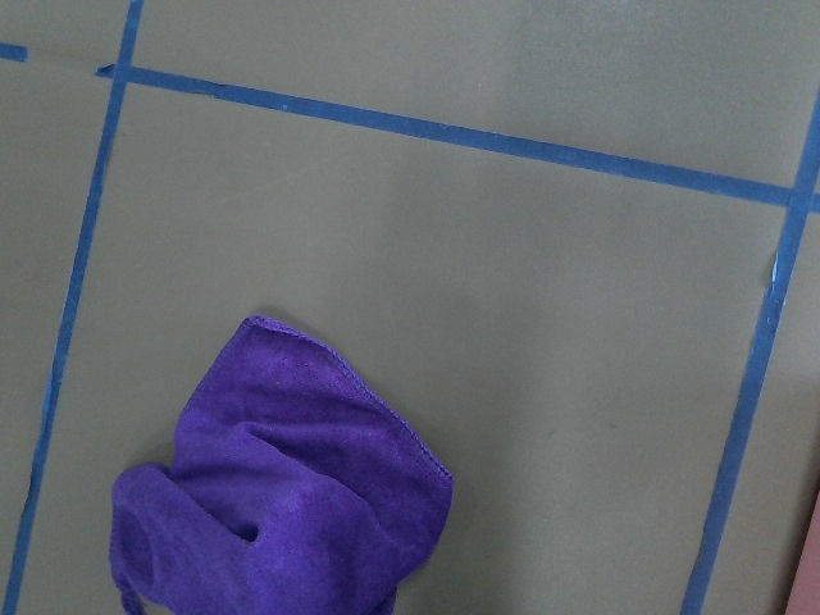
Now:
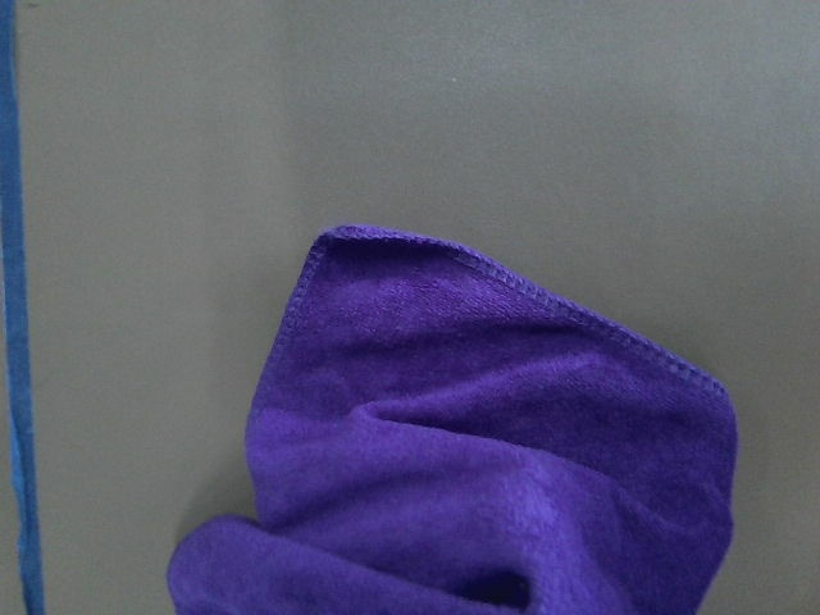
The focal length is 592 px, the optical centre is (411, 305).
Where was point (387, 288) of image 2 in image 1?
[279, 358]
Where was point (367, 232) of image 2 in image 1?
[269, 325]
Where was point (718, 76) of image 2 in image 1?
[498, 288]
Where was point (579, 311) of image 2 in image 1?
[380, 403]
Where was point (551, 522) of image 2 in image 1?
[291, 510]
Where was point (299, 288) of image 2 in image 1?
[230, 343]
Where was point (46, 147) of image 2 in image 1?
[113, 219]
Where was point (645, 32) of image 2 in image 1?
[463, 250]
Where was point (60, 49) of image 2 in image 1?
[136, 164]
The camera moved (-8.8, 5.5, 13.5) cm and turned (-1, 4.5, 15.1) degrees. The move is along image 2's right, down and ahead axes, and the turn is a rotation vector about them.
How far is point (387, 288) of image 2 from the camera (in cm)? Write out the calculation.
In image 1: (279, 358)
Lens distortion: small
Corrected for the turn = (279, 358) rotated by (1, -4.5, -15.1) degrees = (248, 388)
Disparity in x = 248 - 387 = -139 px
Pixels from centre = 248 - 411 = -163 px
Depth = (focal length * move right - pixels from centre * move ahead) / disparity = (592 * (-8.8) - (-163) * 13.5) / (-139) = (-5209.6 - (-2200.5)) / (-139) = -3009.1 / (-139) = 21.6 cm
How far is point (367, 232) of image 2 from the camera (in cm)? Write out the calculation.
In image 1: (269, 325)
Lens distortion: small
Corrected for the turn = (269, 325) rotated by (1, -4.5, -15.1) degrees = (229, 358)
Disparity in x = 229 - 367 = -138 px
Pixels from centre = 229 - 411 = -182 px
Depth = (focal length * move right - pixels from centre * move ahead) / disparity = (592 * (-8.8) - (-182) * 13.5) / (-138) = (-5209.6 - (-2457)) / (-138) = -2752.6 / (-138) = 19.9 cm
